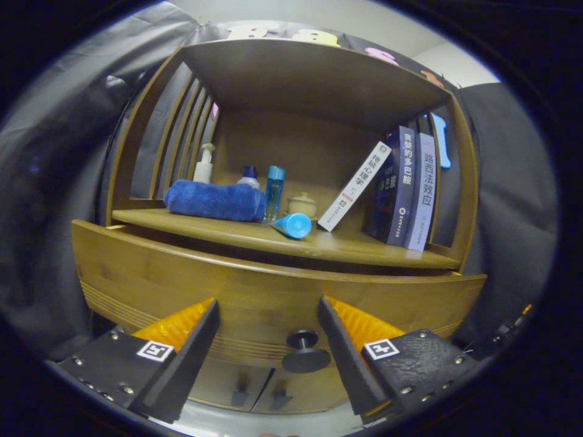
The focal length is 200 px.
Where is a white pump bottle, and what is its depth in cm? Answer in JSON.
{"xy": [204, 164], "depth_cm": 44.4}
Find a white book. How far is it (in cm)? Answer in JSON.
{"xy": [354, 186], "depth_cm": 36.5}
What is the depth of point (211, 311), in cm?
12.1
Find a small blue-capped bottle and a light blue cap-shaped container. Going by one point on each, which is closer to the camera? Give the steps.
Small blue-capped bottle: at (248, 176), depth: about 48.1 cm
Light blue cap-shaped container: at (293, 226), depth: about 22.9 cm
Depths: 22.9 < 48.1
Answer: light blue cap-shaped container
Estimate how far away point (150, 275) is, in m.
0.139
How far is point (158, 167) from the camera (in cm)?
30.0
